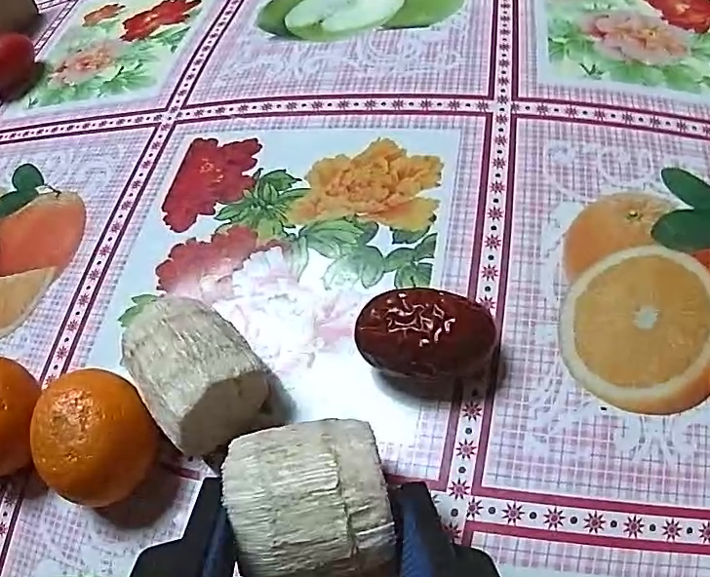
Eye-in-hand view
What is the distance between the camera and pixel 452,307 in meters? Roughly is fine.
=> 0.13 meters.
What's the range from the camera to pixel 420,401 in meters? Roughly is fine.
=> 0.14 meters.
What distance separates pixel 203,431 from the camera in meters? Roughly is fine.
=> 0.13 meters.
